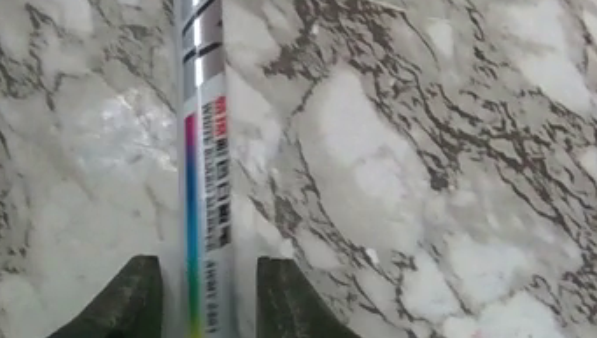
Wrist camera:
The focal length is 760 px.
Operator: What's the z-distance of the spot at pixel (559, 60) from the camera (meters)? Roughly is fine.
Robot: 0.17 m
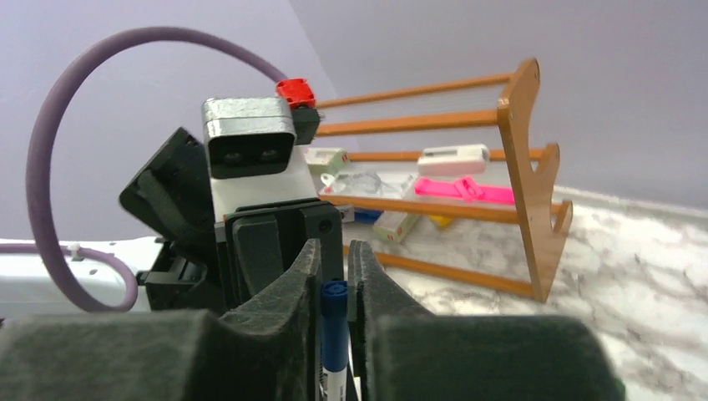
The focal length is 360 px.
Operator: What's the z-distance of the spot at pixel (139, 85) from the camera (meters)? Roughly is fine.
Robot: 0.67 m
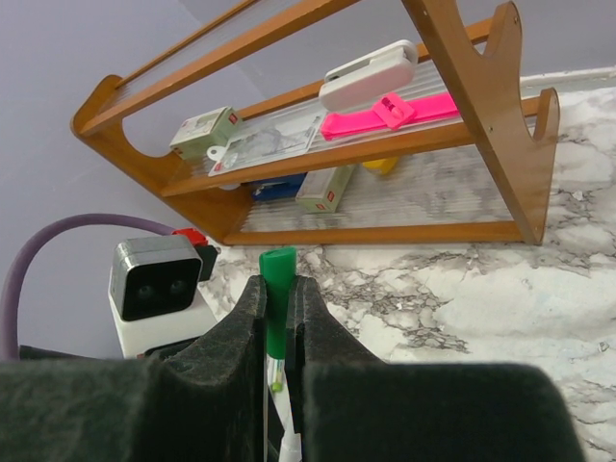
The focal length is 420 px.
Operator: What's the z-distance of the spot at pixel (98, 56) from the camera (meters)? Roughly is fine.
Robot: 0.68 m
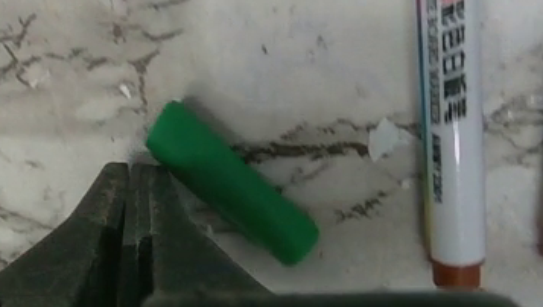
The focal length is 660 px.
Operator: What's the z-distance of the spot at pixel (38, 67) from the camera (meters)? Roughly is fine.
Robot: 0.15 m
